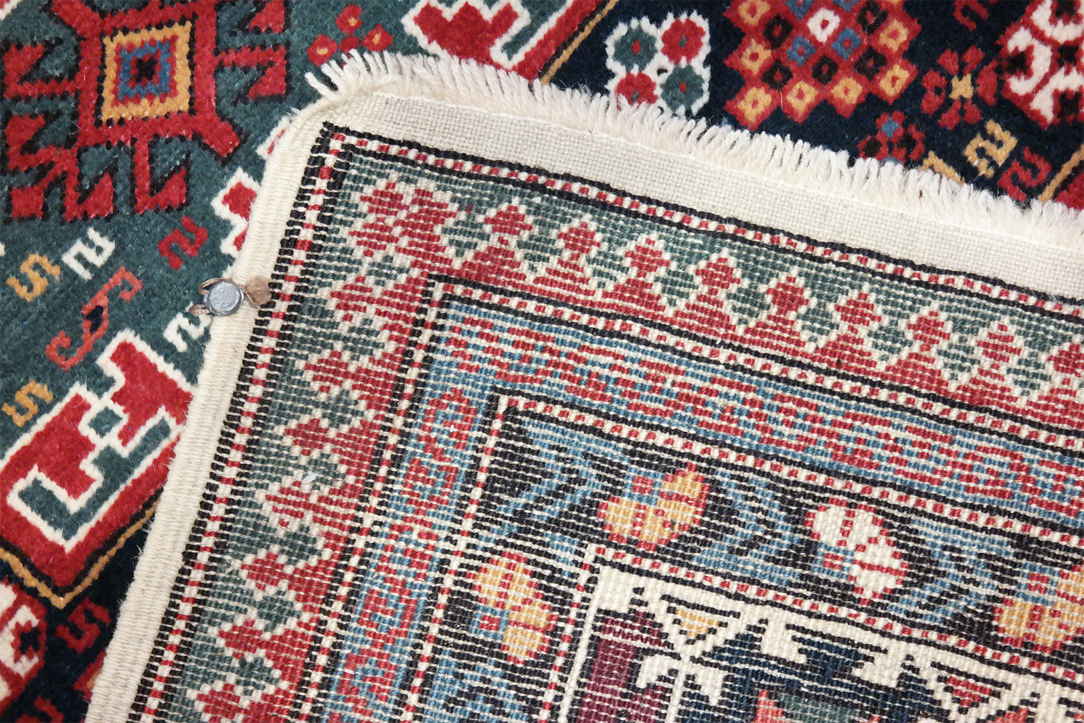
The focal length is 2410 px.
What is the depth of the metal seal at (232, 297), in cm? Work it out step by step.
Edges: (192, 304), (268, 301)
Actual size ≈ 2.4 cm
Apparent size = √((268 - 192)² + (304 - 301)²) = 76 px
Depth = focal length × actual size / apparent size = 2410 × 2.4 / 76 = 76.1 cm
